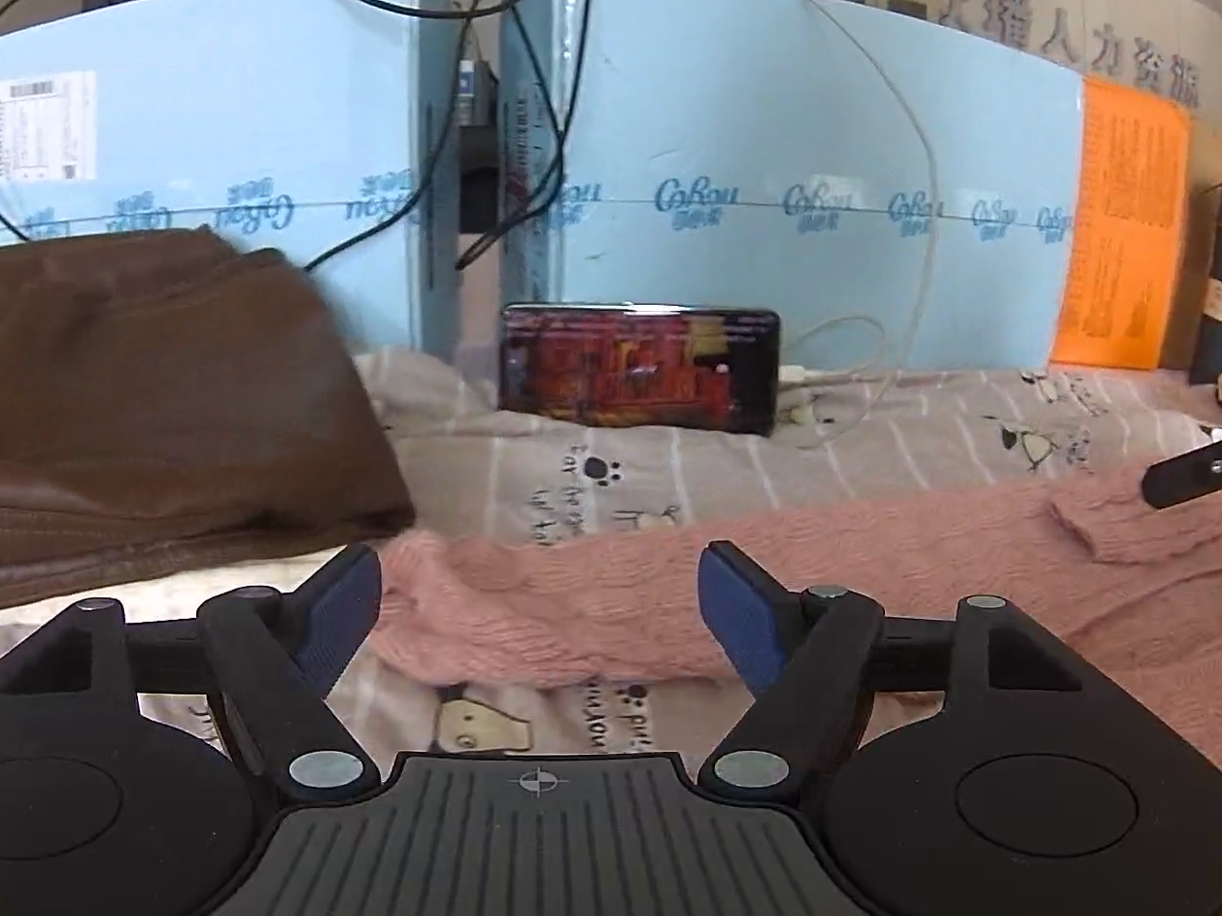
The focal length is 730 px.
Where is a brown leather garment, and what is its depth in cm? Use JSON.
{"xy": [77, 416], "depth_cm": 26.3}
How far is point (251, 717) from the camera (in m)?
0.067
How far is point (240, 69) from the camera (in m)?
0.375
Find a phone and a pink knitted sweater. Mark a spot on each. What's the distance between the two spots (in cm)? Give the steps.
Phone: pixel (578, 363), depth ~ 41.6 cm
Pink knitted sweater: pixel (1118, 564), depth ~ 25.2 cm
Gap across the image ~ 26.6 cm
Depth gap = 41.6 - 25.2 = 16.4 cm
Straight-line distance = sqrt(gap across the image**2 + depth gap**2) = sqrt(26.6**2 + 16.4**2) = 31.2 cm
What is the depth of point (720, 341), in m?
0.410
